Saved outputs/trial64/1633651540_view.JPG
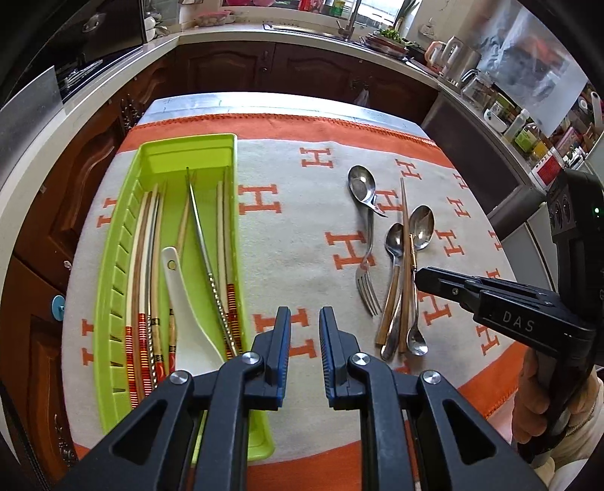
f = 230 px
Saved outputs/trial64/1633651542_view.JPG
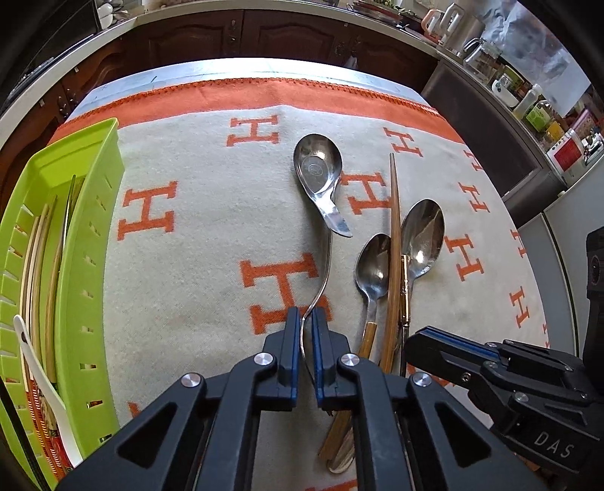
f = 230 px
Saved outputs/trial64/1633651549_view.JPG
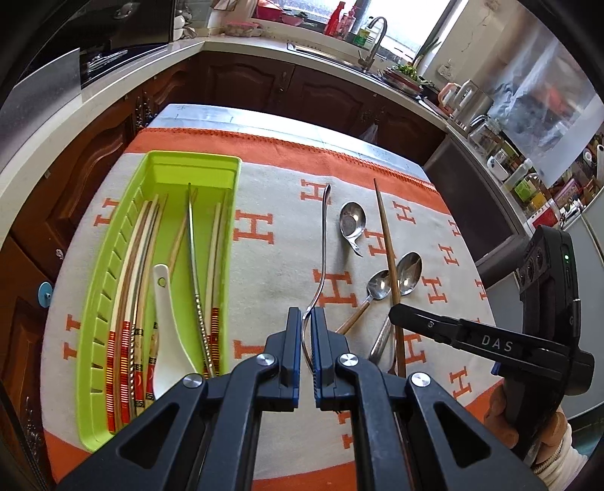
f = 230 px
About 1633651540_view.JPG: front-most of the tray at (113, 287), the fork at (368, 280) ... The tray
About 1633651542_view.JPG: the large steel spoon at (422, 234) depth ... 156 mm
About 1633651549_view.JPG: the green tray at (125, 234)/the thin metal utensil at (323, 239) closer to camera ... The green tray
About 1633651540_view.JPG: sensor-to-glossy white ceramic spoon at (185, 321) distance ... 156 mm
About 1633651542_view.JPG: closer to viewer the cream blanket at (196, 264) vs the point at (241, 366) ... The point at (241, 366)
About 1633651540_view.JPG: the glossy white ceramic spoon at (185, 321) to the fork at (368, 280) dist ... 175 mm
